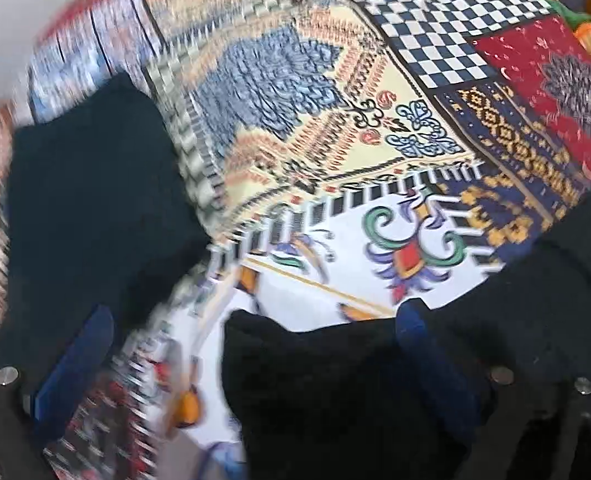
In the real scene, point (127, 126) and point (126, 141) are separated by 0.029 m, point to point.
Looking at the pants @ (389, 414) and point (127, 126), the camera sits closer to the pants @ (389, 414).
The estimated depth of point (220, 291) from the camera is 0.152 m.
Point (220, 291) and the pants @ (389, 414) are 0.095 m apart.
From the lens, point (401, 234) is about 0.146 m away.
Out of point (51, 193) and point (137, 436), the one further from the camera is point (51, 193).
Along the camera's viewing axis, point (428, 376) is 0.084 m out.
